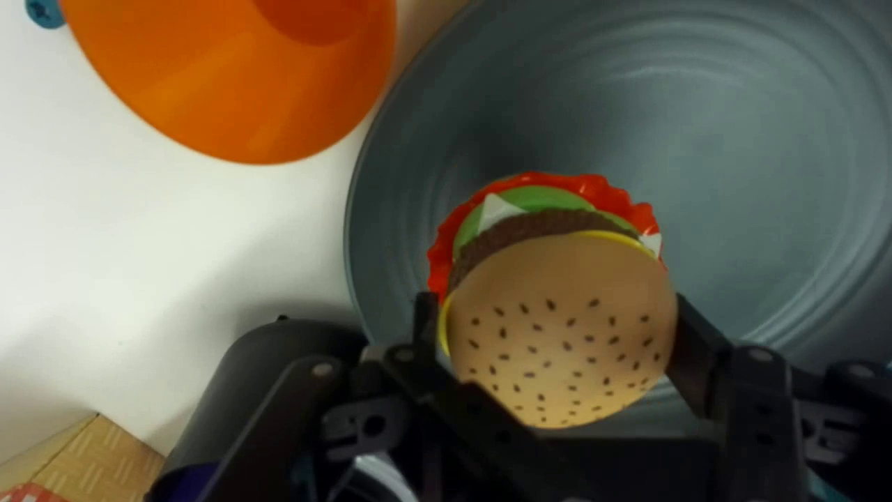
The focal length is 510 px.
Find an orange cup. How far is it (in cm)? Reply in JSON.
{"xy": [252, 75], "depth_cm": 17.2}
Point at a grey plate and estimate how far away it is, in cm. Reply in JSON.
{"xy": [713, 100], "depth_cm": 20.3}
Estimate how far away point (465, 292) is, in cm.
14.2
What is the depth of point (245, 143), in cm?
14.8
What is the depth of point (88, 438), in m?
0.308
